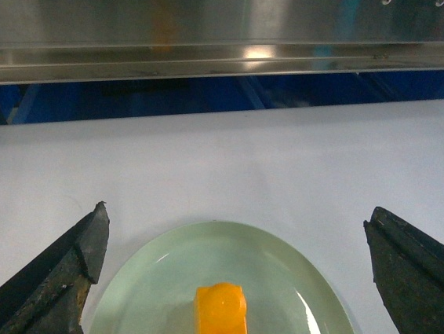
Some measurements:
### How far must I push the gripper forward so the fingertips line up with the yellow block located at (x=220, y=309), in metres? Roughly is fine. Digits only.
0.04

